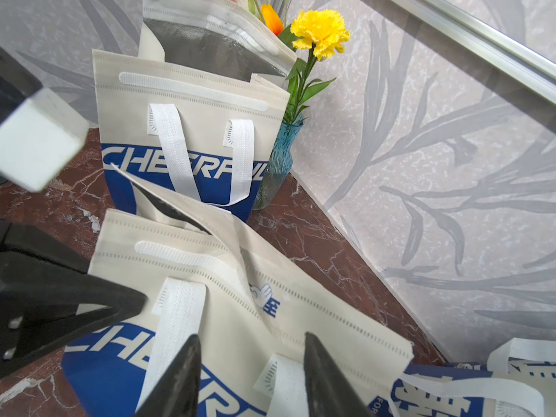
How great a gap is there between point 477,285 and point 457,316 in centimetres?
7.9

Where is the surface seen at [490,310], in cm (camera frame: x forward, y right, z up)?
(48.3, 39.0, -17.6)

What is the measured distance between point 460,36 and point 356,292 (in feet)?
1.422

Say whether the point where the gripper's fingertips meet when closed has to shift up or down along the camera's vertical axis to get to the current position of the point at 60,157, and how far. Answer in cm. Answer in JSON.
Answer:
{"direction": "up", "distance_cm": 6.9}

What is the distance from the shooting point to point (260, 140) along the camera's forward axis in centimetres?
28.3

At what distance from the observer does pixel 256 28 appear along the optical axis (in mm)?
286

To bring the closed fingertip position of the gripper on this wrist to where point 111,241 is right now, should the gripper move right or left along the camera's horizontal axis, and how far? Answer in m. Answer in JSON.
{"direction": "left", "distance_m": 0.086}

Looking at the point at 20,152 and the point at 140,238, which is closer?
the point at 20,152

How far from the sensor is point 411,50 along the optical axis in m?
0.456

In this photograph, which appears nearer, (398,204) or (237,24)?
(237,24)

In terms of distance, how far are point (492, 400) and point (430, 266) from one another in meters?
0.326

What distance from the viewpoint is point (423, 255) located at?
533 mm

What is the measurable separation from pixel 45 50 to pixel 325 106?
1.846 feet

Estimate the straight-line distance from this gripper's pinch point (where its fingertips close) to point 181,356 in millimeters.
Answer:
29

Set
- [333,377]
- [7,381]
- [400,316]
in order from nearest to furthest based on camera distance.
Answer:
[333,377], [7,381], [400,316]

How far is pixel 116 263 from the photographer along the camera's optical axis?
13.1cm

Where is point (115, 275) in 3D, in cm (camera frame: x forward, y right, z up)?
(13.4, -10.0, -3.9)

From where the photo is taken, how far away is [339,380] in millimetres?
71

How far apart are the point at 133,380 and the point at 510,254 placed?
1.880ft

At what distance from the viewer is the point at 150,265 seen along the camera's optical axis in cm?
14.2

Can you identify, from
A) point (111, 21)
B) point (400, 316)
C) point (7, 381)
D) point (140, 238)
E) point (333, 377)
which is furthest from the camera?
point (400, 316)

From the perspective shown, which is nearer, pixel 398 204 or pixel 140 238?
pixel 140 238

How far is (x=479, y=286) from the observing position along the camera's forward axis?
48.5 centimetres

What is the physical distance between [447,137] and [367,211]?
0.666ft

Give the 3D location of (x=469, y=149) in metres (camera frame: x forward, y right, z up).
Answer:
(0.443, 0.323, 0.094)

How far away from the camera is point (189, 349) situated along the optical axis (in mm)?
80

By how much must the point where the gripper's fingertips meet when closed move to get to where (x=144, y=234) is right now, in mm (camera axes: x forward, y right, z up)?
(39, -70, 37)
